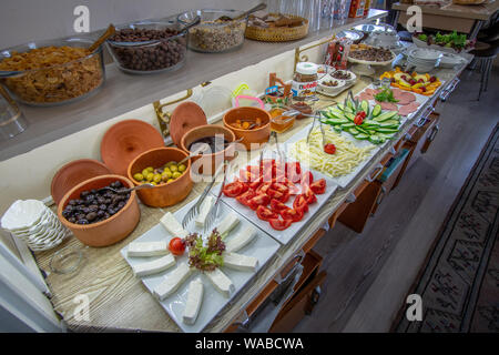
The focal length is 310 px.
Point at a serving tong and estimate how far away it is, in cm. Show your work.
Location: (219, 196)
Endpoints: (205, 233), (236, 152)
Apparent size = √((236 - 205)² + (233 - 152)²) = 87 px
Actual size ≈ 23.7 cm
Distance from the camera = focal length × actual size / apparent size = 310 × 23.7 / 87 = 84.4 cm
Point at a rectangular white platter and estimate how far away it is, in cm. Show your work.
Location: (210, 292)
Endpoints: (150, 291), (273, 240)
Apparent size = √((273 - 150)² + (291 - 240)²) = 133 px
Actual size ≈ 29.6 cm
Distance from the camera = focal length × actual size / apparent size = 310 × 29.6 / 133 = 69.0 cm
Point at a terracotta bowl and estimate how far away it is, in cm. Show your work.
Location: (108, 225)
Endpoints: (58, 211), (140, 217)
Apparent size = √((140 - 58)² + (217 - 211)²) = 82 px
Actual size ≈ 19.9 cm
Distance from the camera = focal length × actual size / apparent size = 310 × 19.9 / 82 = 75.2 cm
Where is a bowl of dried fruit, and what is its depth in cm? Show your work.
Location: (100, 210)
Endpoints: (58, 216), (138, 204)
Apparent size = √((138 - 58)² + (216 - 204)²) = 81 px
Actual size ≈ 19.4 cm
Distance from the camera = focal length × actual size / apparent size = 310 × 19.4 / 81 = 74.2 cm
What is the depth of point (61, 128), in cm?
50.2
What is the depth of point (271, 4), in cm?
101.5
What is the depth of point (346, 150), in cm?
106.7
